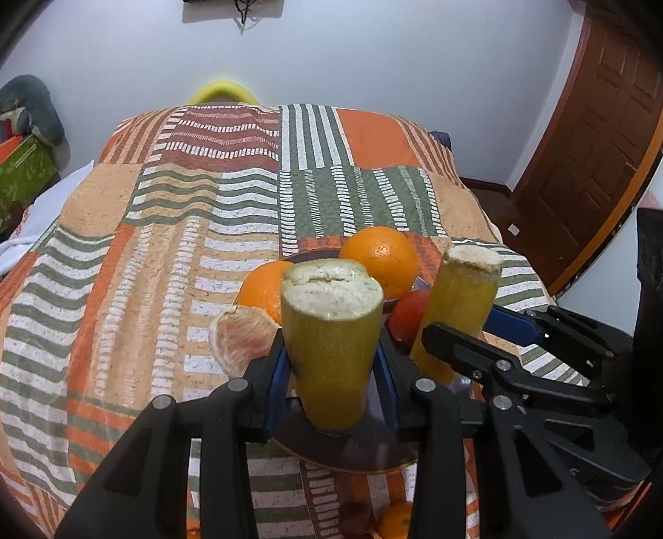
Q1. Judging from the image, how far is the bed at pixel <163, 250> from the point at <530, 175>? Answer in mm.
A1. 2240 mm

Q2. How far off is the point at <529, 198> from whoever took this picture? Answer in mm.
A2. 1563 mm

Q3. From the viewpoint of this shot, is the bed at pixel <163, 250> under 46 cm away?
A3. yes

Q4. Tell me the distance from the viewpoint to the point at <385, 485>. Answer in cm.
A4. 12.7 cm

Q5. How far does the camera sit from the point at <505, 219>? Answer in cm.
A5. 152.9 cm

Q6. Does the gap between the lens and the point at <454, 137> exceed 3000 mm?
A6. no

